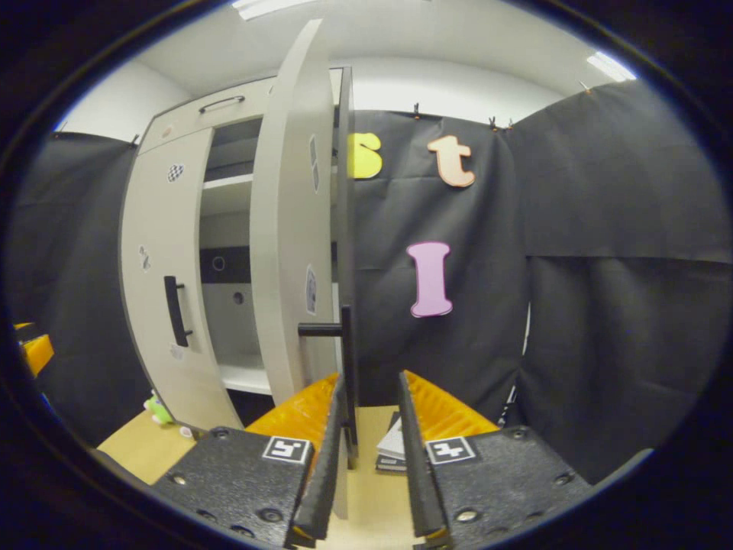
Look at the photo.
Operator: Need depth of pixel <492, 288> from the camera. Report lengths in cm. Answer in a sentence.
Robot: Relative to the camera, pixel <492, 288> sits at a depth of 39.8 cm.
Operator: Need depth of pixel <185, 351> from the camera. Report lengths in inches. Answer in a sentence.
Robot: Seen from the camera, pixel <185, 351> lies at a depth of 6.6 in.
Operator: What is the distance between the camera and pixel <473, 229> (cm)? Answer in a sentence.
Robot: The distance from the camera to pixel <473, 229> is 39.0 cm.
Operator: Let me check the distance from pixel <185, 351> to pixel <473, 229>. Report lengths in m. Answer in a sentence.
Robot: Pixel <473, 229> lies at a distance from pixel <185, 351> of about 0.450 m.
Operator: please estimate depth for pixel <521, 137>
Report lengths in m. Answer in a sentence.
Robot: Seen from the camera, pixel <521, 137> lies at a depth of 0.351 m.
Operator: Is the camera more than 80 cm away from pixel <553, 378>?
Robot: No
